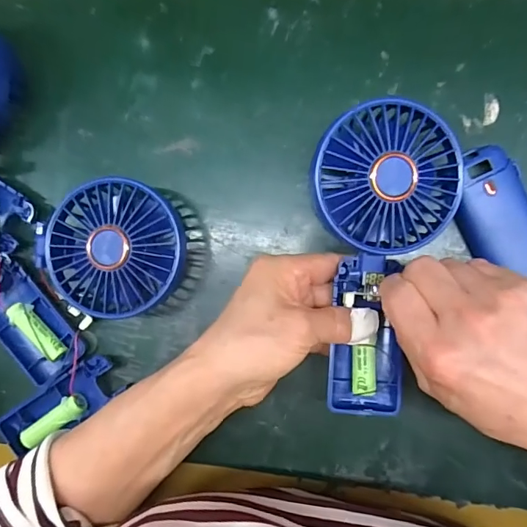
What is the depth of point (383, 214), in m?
0.252
